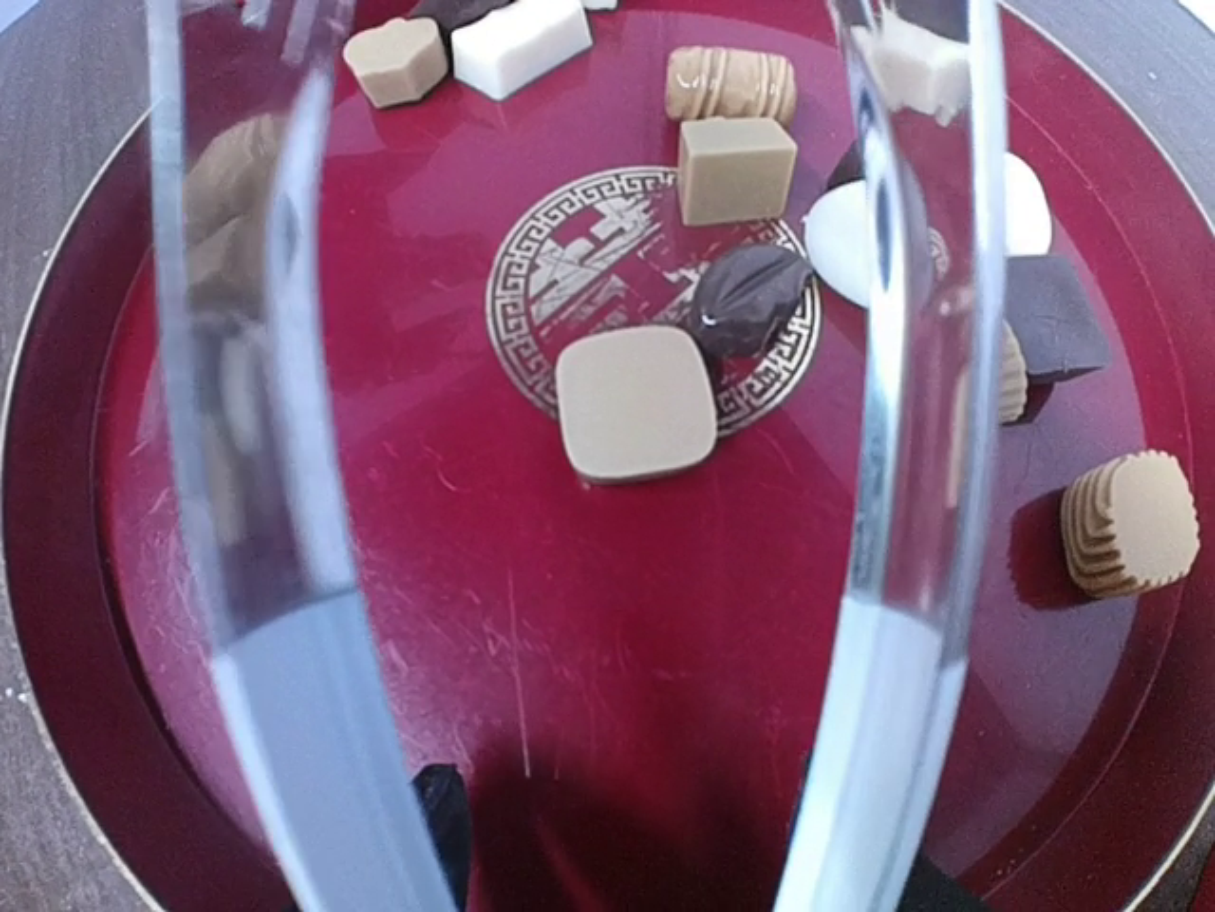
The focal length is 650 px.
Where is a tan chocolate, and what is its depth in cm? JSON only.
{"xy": [735, 162], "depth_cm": 12.1}
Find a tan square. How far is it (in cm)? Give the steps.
Location: (635, 394)
Opposite edges: (561, 416), (711, 391)
Size in pixels = √((711 − 561)² + (416 − 391)²) = 152 px
Actual size ≈ 2.6 cm
Depth = focal length × actual size ÷ size in pixels = 650 × 2.6 ÷ 152 = 11.1 cm
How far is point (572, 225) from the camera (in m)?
0.136
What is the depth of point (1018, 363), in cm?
10.3
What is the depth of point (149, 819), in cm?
8.2
